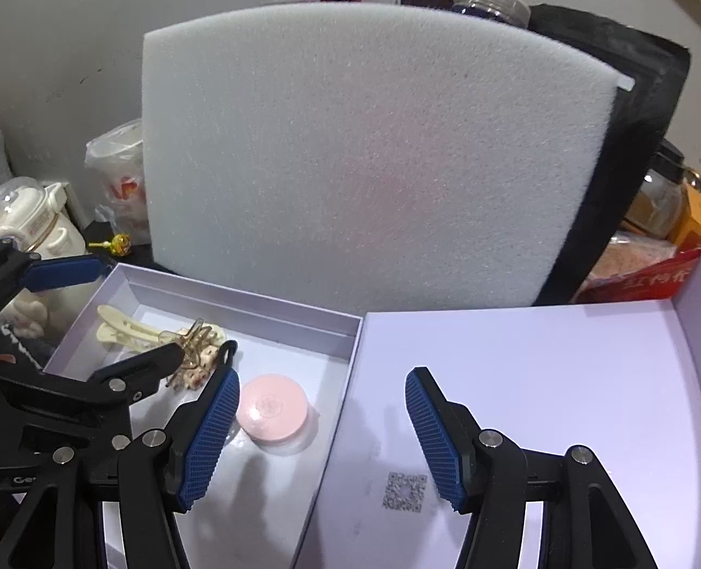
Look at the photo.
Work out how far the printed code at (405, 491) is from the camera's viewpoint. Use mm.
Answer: 132
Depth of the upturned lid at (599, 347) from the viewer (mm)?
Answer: 147
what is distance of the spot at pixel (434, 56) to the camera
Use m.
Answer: 0.132
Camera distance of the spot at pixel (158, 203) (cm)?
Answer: 27.3
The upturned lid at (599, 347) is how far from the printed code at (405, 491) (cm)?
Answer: 13.0
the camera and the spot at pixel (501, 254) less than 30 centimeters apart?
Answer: yes
